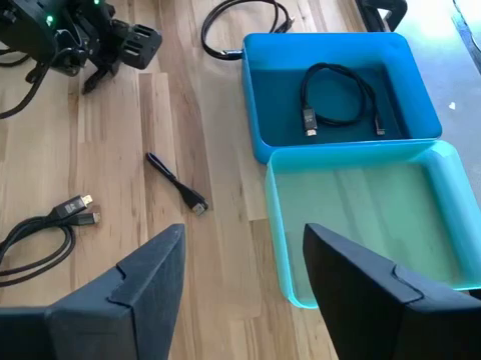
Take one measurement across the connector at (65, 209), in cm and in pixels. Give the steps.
Actual size ~ 5.4 cm
Opposite edges: (49, 218), (90, 197)
Apparent size = sqrt((90 - 49)**2 + (218 - 197)**2) = 46 px
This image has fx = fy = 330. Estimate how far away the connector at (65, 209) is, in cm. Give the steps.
Depth = focal length * actual size / apparent size = 330 * 5.4 / 46 = 38.7 cm
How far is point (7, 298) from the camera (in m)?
0.374
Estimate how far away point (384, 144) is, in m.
0.418
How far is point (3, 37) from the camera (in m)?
0.310
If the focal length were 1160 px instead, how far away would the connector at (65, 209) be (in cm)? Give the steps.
Depth = focal length * actual size / apparent size = 1160 * 5.4 / 46 = 136.2 cm
